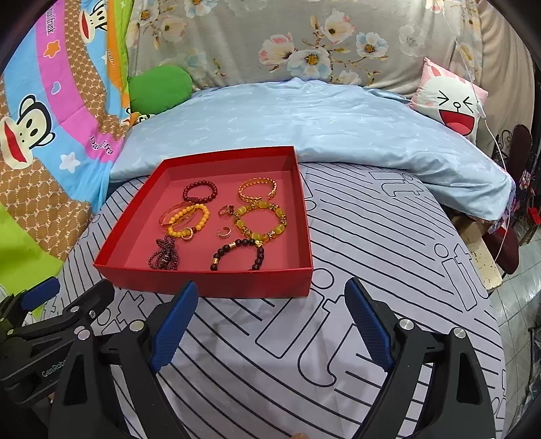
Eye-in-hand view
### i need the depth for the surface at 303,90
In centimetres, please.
about 77.2 centimetres

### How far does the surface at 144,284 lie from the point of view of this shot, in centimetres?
about 18.9 centimetres

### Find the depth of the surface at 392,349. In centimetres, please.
about 5.9 centimetres

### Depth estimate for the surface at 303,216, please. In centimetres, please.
about 21.8 centimetres

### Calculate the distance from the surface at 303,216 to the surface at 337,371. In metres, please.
about 0.156 metres

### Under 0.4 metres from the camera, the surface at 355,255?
yes

